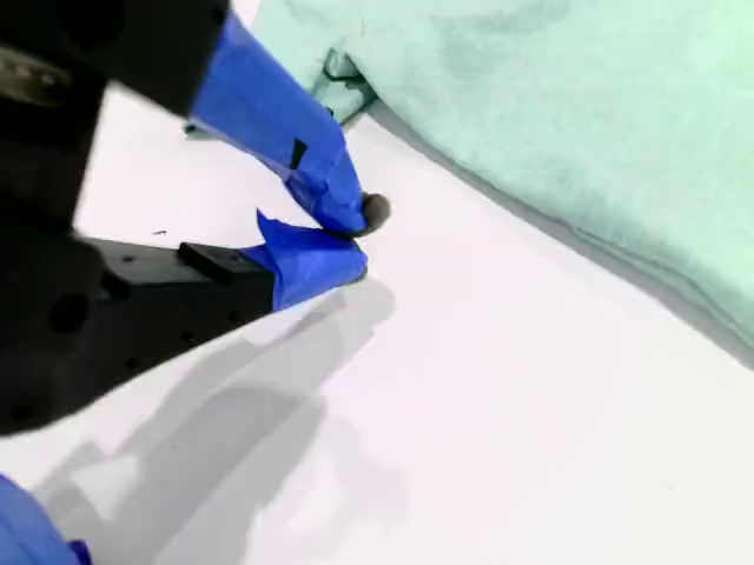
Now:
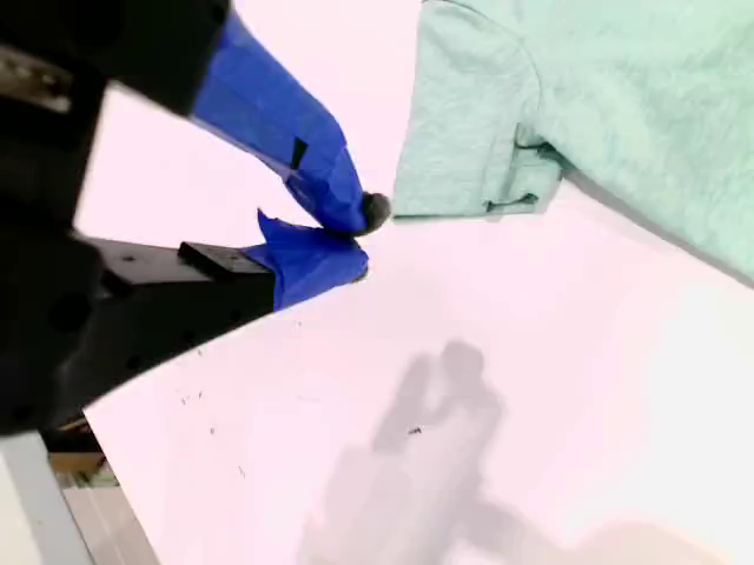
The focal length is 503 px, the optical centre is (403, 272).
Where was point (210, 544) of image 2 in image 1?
out of view
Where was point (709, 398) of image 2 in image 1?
[441, 232]
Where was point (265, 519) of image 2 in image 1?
out of view
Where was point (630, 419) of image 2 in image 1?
[380, 244]
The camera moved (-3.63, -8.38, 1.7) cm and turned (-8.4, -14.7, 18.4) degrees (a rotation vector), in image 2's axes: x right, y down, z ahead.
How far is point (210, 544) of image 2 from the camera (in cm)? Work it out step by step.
Match in image 1: out of view, so can't triangulate
Depth by eye ≈ 22.3 cm
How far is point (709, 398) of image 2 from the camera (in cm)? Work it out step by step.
Match in image 1: (441, 232)
Lens distortion: too large to triangulate
Depth by eye ≈ 13.6 cm
